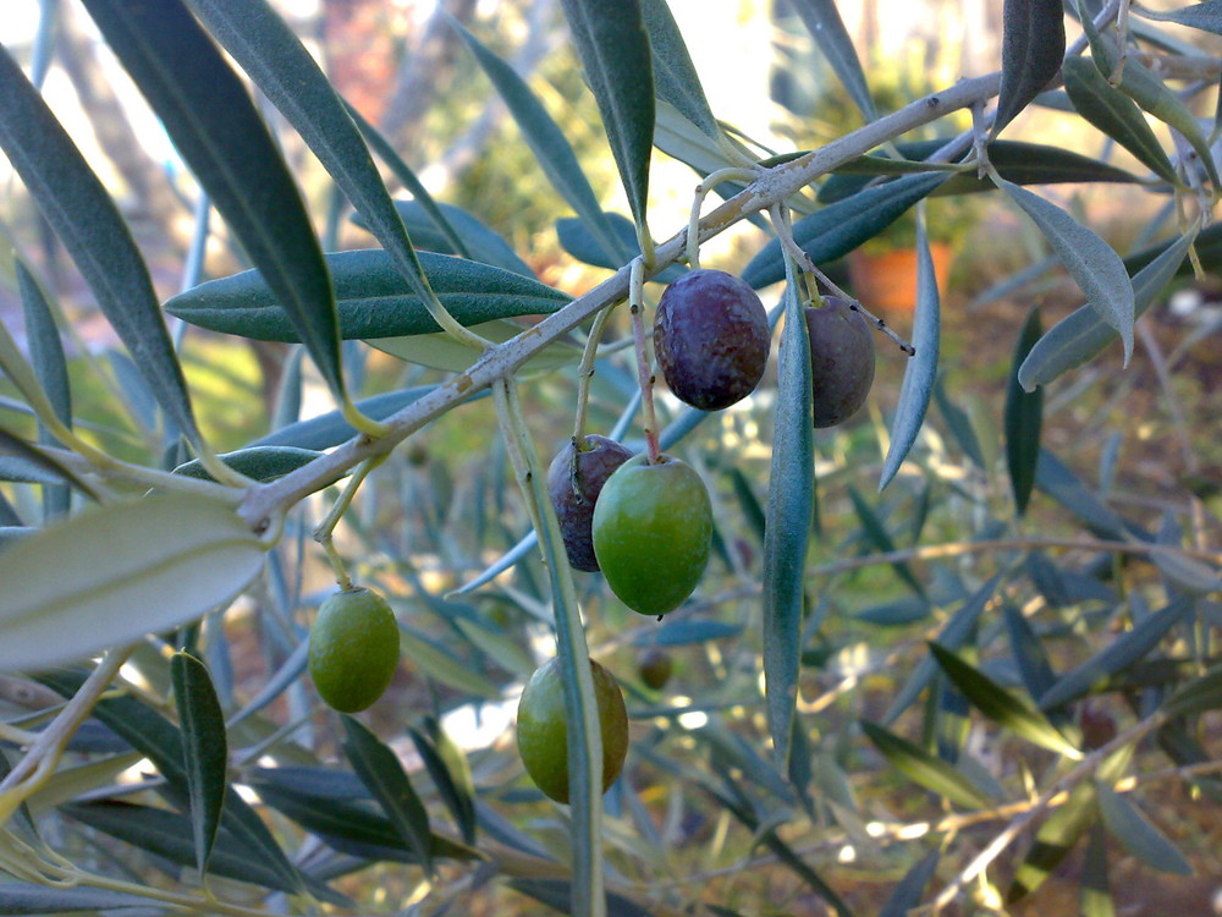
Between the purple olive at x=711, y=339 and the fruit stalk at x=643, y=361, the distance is 1.0 centimeters.
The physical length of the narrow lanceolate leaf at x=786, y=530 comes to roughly 6.5 centimeters.
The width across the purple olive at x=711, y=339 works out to 1.6 centimeters.
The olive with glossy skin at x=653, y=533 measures 1.6 centimeters across.
